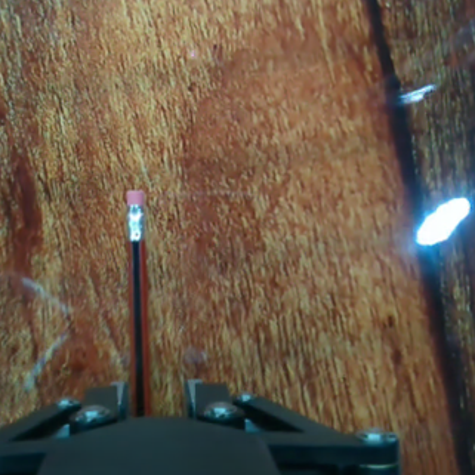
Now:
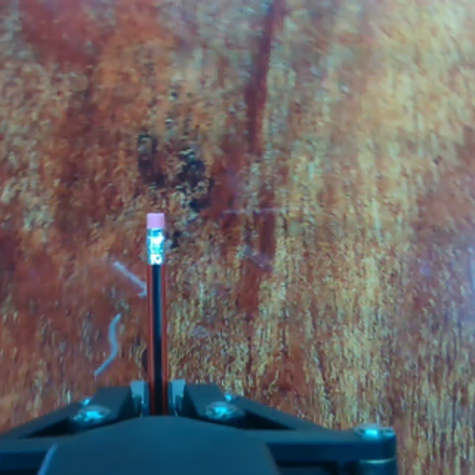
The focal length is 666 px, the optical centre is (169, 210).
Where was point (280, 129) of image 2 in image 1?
[18, 83]
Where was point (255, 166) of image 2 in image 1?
[0, 129]
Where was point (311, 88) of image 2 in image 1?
[42, 31]
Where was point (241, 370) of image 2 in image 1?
[28, 360]
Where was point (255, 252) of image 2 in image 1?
[19, 225]
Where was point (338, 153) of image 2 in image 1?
[86, 98]
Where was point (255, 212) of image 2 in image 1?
[10, 181]
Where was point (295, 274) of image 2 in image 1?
[67, 240]
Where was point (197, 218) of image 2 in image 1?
out of view
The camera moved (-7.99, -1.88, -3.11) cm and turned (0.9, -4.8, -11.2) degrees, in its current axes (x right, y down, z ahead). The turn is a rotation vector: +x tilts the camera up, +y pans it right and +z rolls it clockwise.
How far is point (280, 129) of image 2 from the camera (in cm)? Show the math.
Match in image 1: (18, 83)
Lens distortion: small
With the camera's turn undone = (18, 83) rotated by (-0.9, 4.8, 11.2) degrees = (102, 74)
Disparity in x = 102 - 280 = -178 px
Pixels from centre = 102 - 169 = -67 px
Depth = (focal length * move right - pixels from centre * move ahead) / disparity = (666 * (-7.99) - (-67) * (-3.11)) / (-178) = (-5321.34 - 208.37) / (-178) = -5529.71 / (-178) = 31.1 cm
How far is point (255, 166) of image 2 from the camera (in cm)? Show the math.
Match in image 1: (0, 129)
Lens distortion: small
With the camera's turn undone = (0, 129) rotated by (-0.9, 4.8, 11.2) degrees = (76, 115)
Disparity in x = 76 - 255 = -179 px
Pixels from centre = 76 - 169 = -93 px
Depth = (focal length * move right - pixels from centre * move ahead) / disparity = (666 * (-7.99) - (-93) * (-3.11)) / (-179) = (-5321.34 - 289.23) / (-179) = -5610.57 / (-179) = 31.3 cm
